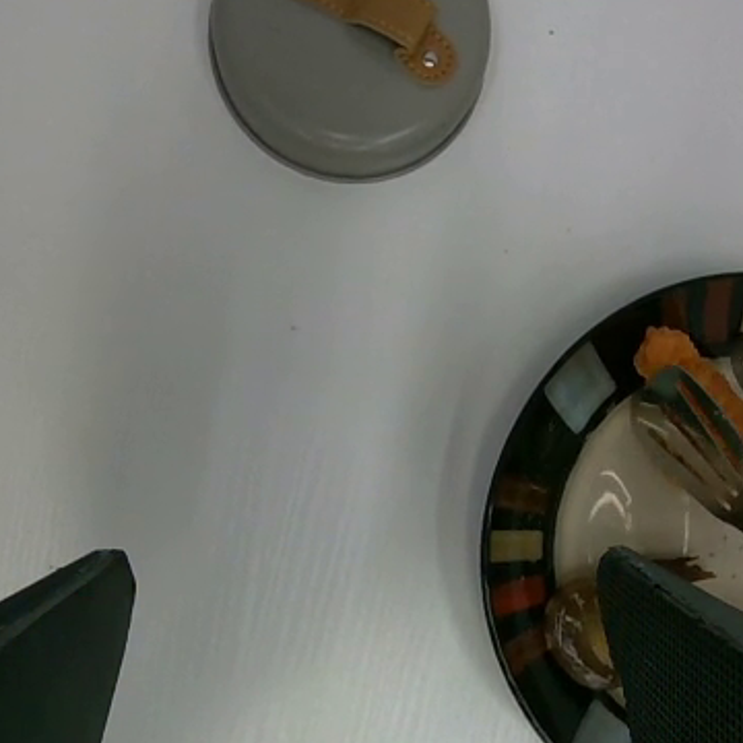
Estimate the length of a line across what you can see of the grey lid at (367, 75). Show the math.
Actual size ≈ 10.3 cm
Edges: (215, 75), (483, 75)
Size in pixels = 483 - 215 = 268 px
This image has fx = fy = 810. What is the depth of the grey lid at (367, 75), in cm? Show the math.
Depth = focal length * actual size / size in pixels = 810 * 10.3 / 268 = 31.1 cm
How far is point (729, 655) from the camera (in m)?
0.095
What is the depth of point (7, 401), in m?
0.310
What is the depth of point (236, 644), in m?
0.321
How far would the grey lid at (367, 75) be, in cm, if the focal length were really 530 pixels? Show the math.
Depth = focal length * actual size / size in pixels = 530 * 10.3 / 268 = 20.4 cm
